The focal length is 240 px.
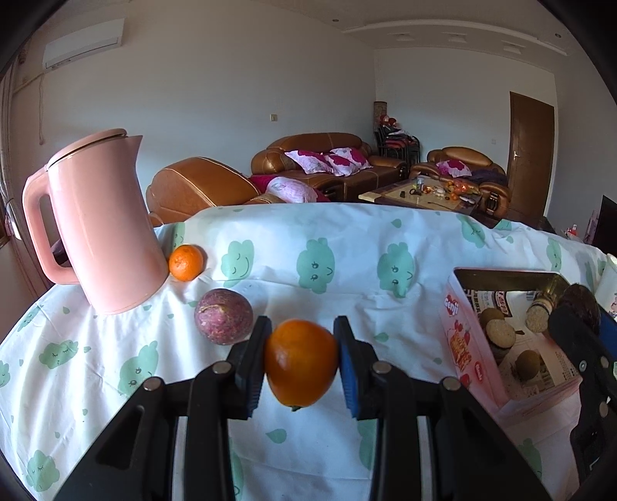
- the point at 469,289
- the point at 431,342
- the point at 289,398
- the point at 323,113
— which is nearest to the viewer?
the point at 289,398

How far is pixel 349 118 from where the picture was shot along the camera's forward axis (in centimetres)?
329.6

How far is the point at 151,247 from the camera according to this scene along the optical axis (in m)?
0.269

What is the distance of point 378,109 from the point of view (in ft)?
11.996

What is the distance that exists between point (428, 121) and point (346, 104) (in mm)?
1525

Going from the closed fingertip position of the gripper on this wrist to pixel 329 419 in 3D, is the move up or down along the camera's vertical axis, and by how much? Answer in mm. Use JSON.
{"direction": "down", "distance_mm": 70}

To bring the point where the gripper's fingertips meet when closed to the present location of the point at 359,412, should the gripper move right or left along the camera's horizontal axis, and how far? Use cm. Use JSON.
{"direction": "right", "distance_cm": 1.9}

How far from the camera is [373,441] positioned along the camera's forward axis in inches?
4.54

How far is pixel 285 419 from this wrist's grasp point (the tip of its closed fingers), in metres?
0.072

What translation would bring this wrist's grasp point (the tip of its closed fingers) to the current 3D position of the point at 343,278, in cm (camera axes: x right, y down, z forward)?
(4.8, -1.8, 13.1)

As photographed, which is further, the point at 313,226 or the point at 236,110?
the point at 236,110

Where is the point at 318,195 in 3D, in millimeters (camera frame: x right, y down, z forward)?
(105, -419, 1420)

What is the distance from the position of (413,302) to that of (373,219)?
0.108 meters

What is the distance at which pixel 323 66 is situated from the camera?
8.358 feet

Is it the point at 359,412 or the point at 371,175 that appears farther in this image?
the point at 371,175

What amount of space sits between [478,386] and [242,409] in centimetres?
15.8

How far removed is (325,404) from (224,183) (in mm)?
1122

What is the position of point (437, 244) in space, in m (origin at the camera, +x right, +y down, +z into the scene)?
(0.161, -0.023, 0.246)

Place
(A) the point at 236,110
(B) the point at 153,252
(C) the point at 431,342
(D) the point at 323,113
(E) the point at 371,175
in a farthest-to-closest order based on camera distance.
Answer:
1. (D) the point at 323,113
2. (E) the point at 371,175
3. (A) the point at 236,110
4. (B) the point at 153,252
5. (C) the point at 431,342

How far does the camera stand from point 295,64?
2.251 meters

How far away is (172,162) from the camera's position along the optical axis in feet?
6.008

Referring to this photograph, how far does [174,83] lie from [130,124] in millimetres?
564

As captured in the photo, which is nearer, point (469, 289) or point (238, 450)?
point (238, 450)

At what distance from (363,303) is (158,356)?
0.671 feet

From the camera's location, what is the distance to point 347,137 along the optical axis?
121.18 inches

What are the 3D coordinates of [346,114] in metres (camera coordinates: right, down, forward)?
(0.720, -2.407, 3.208)

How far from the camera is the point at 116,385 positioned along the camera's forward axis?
0.461ft
